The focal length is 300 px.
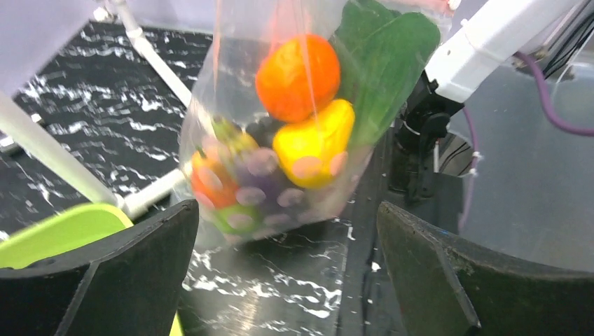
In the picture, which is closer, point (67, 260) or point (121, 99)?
point (67, 260)

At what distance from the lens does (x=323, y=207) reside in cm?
35.1

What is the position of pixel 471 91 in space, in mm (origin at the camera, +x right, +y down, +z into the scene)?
(227, -101, 380)

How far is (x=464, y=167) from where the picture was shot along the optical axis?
0.50 m

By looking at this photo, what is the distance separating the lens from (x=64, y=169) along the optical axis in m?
0.33

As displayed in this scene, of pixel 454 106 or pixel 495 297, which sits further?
pixel 454 106

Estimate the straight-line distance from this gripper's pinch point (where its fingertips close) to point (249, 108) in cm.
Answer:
12.7

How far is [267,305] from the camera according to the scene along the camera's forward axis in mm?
396

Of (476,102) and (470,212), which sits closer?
(470,212)

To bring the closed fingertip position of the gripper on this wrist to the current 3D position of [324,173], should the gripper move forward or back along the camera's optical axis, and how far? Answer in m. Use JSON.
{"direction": "forward", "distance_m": 0.127}

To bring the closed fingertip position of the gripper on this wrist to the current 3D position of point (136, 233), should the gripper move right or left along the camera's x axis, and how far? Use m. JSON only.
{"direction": "left", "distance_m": 0.048}

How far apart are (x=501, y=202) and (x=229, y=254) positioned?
0.42 meters

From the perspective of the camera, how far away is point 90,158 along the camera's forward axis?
526 millimetres

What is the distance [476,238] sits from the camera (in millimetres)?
436

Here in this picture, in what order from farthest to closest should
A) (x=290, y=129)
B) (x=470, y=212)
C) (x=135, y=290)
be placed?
1. (x=470, y=212)
2. (x=290, y=129)
3. (x=135, y=290)

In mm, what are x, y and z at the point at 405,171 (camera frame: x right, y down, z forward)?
(186, 1, 494)

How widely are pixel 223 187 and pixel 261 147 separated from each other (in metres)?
0.06

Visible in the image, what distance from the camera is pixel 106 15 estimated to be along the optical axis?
0.76m

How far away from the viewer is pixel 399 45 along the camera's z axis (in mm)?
260

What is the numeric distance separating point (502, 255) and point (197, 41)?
0.74 metres

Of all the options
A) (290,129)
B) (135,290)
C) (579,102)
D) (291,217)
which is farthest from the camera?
(579,102)

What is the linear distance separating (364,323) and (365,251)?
0.09 metres

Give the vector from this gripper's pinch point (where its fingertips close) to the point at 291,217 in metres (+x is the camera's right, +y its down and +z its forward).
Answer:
(0.002, 0.034, 0.189)

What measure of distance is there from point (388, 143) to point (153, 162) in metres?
0.41

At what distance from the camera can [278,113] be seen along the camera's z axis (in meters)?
0.25

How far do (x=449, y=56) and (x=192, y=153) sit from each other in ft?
1.05

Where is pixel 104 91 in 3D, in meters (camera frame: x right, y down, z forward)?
(-0.383, -0.163, 0.614)
